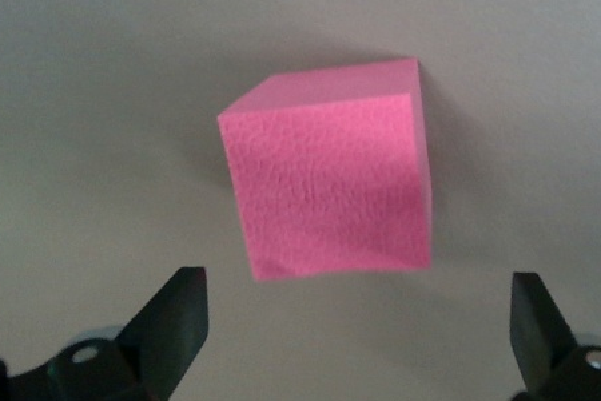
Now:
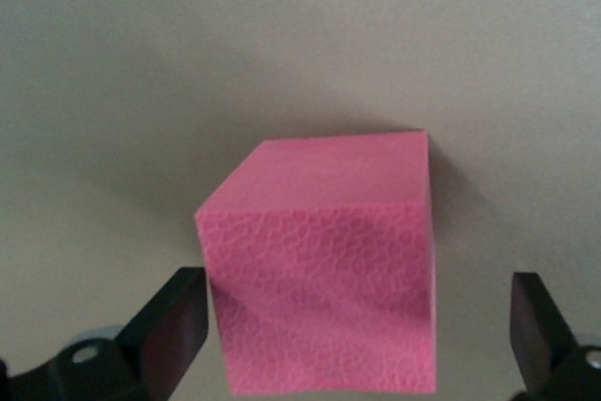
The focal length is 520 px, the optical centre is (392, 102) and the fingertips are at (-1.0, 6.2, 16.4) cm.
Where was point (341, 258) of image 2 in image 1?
[344, 149]
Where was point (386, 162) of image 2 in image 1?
[381, 78]
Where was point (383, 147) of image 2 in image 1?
[379, 70]
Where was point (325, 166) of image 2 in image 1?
[326, 84]
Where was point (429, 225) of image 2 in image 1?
[420, 124]
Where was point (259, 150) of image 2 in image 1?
[268, 80]
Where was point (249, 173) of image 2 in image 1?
[260, 93]
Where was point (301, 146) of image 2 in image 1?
[305, 74]
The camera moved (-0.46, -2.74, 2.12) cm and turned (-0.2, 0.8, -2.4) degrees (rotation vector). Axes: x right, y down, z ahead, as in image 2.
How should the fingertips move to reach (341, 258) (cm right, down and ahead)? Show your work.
Match in image 1: (344, 149)
Lens distortion: small
Without the rotation = (344, 149) rotated by (0.2, -0.8, 2.4) degrees = (335, 145)
Disparity in y = 145 − 258 = -113 px
Pixels from centre = 145 − 102 = 43 px
Depth = (focal length × move down − pixels from centre × move ahead) ÷ disparity = (520 × (-2.74) − 43 × 2.12) ÷ (-113) = (-1424.8 − 91.16) ÷ (-113) = -1515.96 ÷ (-113) = 13.4 cm
Right of the camera = (x − centre x) × depth ÷ focal length = (341 − 392) × 13.4 ÷ 520 = -1.3 cm
Down from the camera = (y − centre y) × depth ÷ focal length = (258 − 102) × 13.4 ÷ 520 = 4.0 cm
Offset = (right, down, depth) − fingertips = (-1.3, 4.0, 13.4) − (-1.0, 6.2, 16.4) = (-0.3, -2.2, -3.0) cm
Between the fingers? no
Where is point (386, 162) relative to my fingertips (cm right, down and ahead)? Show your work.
Match in image 1: (381, 78)
Lens distortion: small
Without the rotation = (381, 78) rotated by (0.2, -0.8, 2.4) degrees = (375, 76)
Disparity in y = 76 − 162 = -86 px
Pixels from centre = 76 − 102 = -26 px
Depth = (focal length × move down − pixels from centre × move ahead) ÷ disparity = (520 × (-2.74) − (-26) × 2.12) ÷ (-86) = (-1424.8 − (-55.12)) ÷ (-86) = -1369.68 ÷ (-86) = 15.9 cm
Right of the camera = (x − centre x) × depth ÷ focal length = (386 − 392) × 15.9 ÷ 520 = -0.2 cm
Down from the camera = (y − centre y) × depth ÷ focal length = (162 − 102) × 15.9 ÷ 520 = 1.8 cm
Offset = (right, down, depth) − fingertips = (-0.2, 1.8, 15.9) − (-1.0, 6.2, 16.4) = (0.8, -4.4, -0.5) cm
Between the fingers? no
